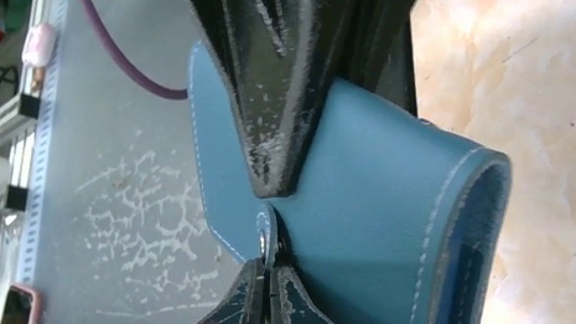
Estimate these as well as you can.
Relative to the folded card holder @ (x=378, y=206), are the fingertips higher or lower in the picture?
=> Lower.
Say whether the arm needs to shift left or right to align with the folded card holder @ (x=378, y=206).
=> Right.
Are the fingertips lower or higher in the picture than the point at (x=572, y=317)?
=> Higher.
